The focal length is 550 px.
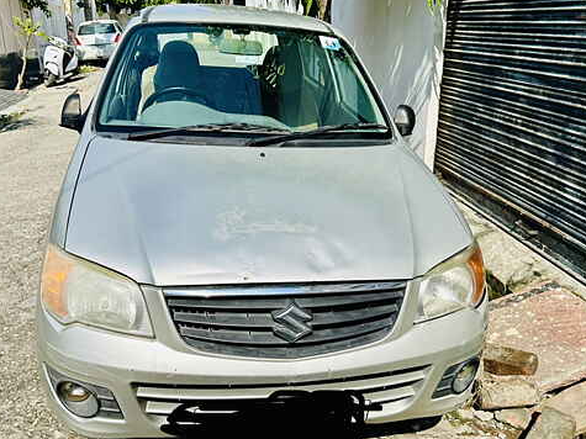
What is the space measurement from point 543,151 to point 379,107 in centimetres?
150

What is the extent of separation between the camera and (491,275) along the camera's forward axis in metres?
3.77

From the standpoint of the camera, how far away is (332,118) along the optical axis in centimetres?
306

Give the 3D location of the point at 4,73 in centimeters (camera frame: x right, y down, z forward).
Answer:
(-729, -369, 1373)

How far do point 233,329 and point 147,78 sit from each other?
6.04 ft

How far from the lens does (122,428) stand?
1914mm

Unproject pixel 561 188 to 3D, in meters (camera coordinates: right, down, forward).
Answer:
(1.82, -0.21, 3.74)

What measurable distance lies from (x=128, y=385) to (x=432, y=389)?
1.09 m

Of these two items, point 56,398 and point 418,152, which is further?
point 418,152

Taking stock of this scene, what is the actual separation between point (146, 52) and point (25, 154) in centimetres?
496

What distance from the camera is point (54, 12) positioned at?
865 inches

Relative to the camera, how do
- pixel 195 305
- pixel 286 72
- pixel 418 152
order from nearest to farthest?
pixel 195 305
pixel 286 72
pixel 418 152

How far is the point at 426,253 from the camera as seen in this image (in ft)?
6.68

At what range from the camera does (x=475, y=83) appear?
4.82 m

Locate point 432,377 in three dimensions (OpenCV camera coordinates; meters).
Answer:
(0.51, 0.58, 2.01)

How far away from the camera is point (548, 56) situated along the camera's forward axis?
3.83m

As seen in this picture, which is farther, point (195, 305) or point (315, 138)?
point (315, 138)

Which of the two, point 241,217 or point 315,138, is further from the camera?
point 315,138

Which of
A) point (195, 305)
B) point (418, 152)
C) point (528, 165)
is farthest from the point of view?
point (418, 152)

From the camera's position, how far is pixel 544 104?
12.7 feet

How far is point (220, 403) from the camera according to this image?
6.09 feet

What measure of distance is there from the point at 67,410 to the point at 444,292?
144cm

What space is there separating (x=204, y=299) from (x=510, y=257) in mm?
2801
